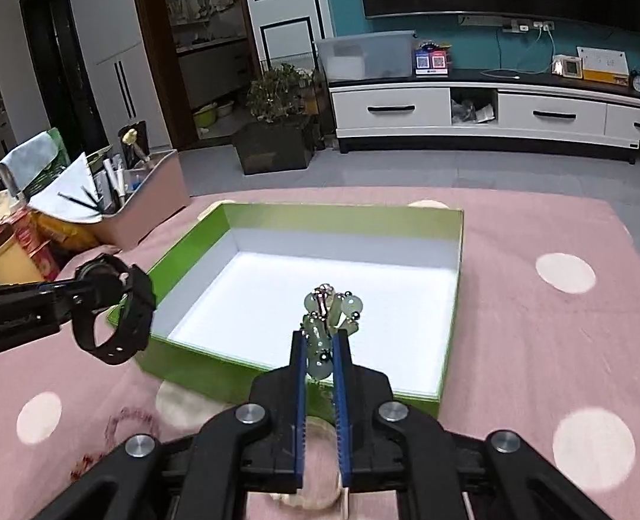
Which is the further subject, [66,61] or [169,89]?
[66,61]

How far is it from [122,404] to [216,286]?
176 millimetres

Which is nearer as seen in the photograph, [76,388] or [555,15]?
[76,388]

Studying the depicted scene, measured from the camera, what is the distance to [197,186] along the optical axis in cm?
195.7

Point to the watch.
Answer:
(114,315)

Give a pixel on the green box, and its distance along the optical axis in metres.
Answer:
(185, 255), 0.375 metres

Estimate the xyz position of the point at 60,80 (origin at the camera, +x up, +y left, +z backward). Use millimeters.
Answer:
(1871, 2760, -2782)

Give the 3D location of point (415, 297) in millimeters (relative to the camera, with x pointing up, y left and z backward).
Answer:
(-37, -92, -344)

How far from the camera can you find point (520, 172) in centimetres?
146.6

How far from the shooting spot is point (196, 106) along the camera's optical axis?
2.98 metres

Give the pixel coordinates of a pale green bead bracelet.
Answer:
(330,315)

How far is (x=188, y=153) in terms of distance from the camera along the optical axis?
101.63 inches

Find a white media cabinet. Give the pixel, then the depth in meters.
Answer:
[505, 116], 1.514 meters

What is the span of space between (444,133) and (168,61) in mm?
2121

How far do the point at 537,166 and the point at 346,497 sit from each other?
5.747 ft

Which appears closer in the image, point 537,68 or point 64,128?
point 537,68

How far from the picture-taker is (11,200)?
1.924 feet

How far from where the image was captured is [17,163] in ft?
1.69

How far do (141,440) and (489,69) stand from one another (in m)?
2.12

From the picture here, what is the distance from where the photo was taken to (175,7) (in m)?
3.25

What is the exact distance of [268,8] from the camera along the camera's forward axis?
1776 millimetres
